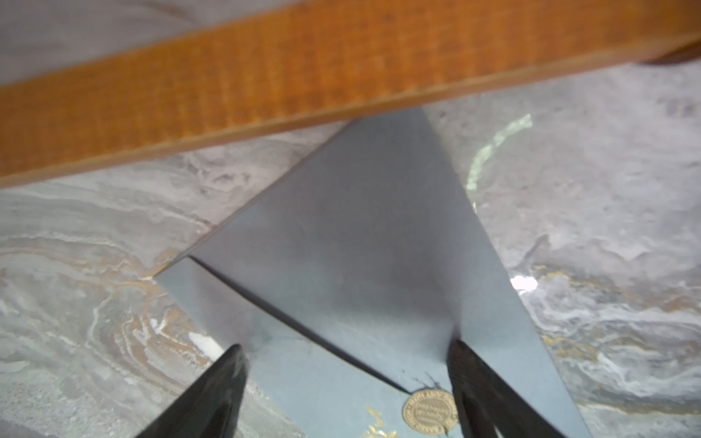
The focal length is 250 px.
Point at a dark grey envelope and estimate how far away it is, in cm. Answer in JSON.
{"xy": [356, 254], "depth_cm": 8.6}
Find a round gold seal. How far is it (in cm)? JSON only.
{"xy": [429, 411], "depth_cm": 10.8}
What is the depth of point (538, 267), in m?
0.08
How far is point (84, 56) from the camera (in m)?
0.07
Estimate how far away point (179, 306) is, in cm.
10.2
